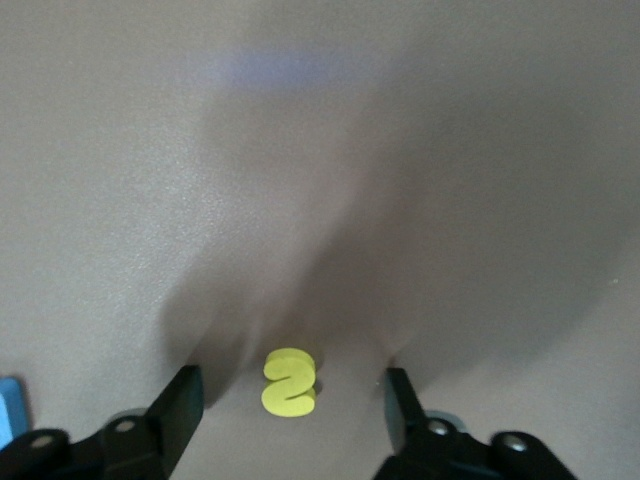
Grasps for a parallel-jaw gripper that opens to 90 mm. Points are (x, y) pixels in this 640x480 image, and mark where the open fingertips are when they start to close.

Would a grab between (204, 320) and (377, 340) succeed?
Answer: No

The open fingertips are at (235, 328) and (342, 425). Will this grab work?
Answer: Yes

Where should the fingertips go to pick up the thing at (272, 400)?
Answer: [[234, 376], [345, 378]]

